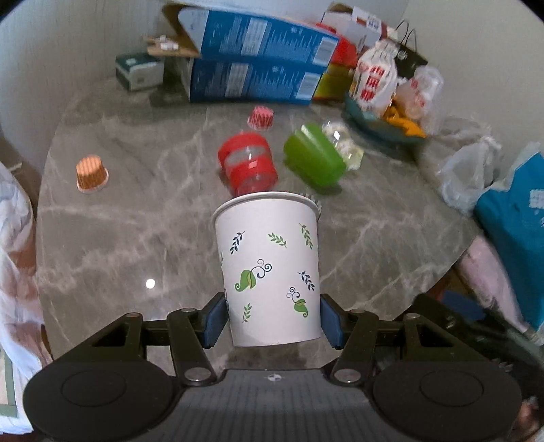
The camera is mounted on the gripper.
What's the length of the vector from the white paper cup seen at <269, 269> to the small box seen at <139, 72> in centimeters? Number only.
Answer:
55.2
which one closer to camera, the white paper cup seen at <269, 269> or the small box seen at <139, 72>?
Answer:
white paper cup
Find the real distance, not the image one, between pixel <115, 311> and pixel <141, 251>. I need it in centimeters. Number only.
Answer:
7.3
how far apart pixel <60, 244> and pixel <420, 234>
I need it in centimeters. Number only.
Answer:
53.7
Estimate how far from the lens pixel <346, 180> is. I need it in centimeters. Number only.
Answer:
41.7
